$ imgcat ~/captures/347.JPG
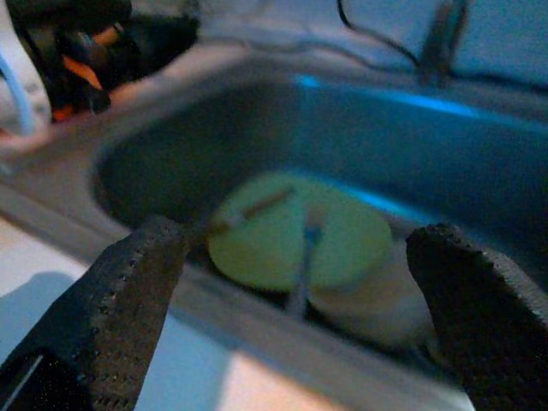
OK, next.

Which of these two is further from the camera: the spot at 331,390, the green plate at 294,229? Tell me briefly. It's the green plate at 294,229.
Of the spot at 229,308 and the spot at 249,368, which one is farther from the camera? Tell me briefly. The spot at 229,308 sits farther back.
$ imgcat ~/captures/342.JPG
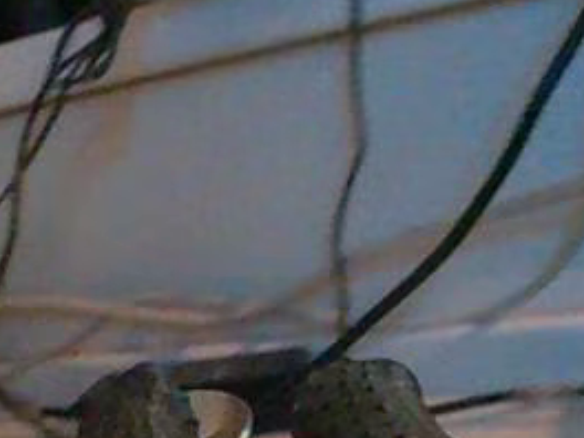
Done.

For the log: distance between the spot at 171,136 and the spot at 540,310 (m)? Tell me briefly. Around 0.22 m.
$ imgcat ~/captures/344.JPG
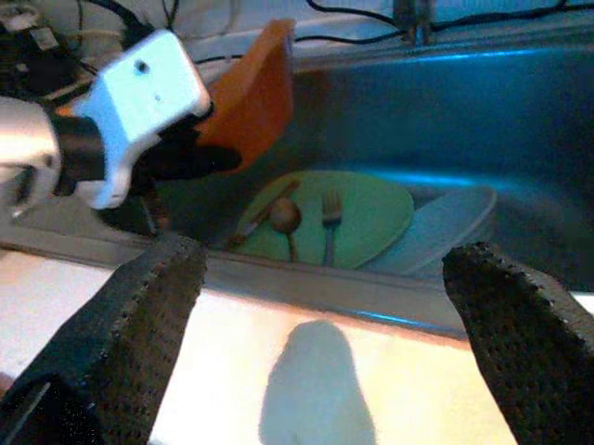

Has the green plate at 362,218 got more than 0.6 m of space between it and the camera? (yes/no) No
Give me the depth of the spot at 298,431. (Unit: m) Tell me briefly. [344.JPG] That's 0.12 m.
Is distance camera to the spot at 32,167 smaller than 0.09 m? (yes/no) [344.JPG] No
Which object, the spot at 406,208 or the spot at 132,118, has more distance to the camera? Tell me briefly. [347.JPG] That's the spot at 406,208.
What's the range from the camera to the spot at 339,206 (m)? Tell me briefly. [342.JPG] About 0.48 m from the camera.
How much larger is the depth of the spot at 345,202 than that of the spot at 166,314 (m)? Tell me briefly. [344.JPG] It's 0.39 m farther away.
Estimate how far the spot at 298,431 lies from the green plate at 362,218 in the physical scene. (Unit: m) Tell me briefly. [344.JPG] That's roughly 0.34 m.
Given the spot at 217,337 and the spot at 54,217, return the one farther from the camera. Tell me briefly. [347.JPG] The spot at 54,217 is deeper.
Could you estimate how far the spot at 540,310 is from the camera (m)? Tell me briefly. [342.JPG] The camera is 0.47 m from the spot at 540,310.
